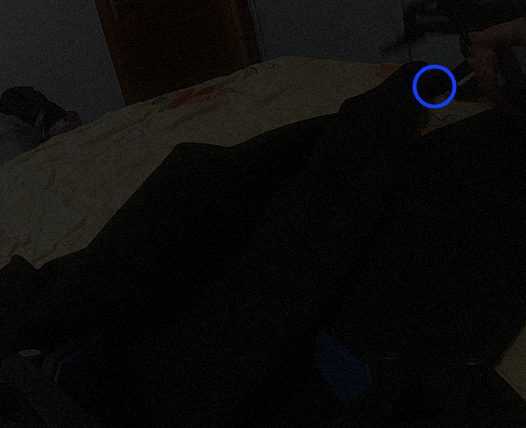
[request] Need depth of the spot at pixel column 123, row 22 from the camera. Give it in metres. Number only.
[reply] 2.150
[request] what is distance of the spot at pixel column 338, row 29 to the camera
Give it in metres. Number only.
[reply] 1.079
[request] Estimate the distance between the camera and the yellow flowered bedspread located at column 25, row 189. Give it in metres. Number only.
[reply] 0.420
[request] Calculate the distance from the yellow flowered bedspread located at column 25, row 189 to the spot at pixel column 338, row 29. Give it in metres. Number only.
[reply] 1.002
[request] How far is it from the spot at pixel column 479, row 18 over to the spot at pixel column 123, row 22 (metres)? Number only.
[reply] 2.392
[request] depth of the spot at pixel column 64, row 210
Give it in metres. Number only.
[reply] 0.333
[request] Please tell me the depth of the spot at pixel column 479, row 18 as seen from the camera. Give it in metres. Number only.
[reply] 0.292
